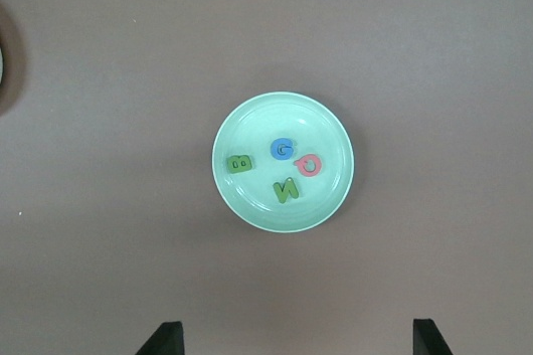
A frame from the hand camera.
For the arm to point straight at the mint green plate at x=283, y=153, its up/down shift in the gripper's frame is 60 millimeters up.
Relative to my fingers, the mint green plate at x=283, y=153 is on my left.
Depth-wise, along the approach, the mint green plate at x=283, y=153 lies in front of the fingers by 406 millimeters.
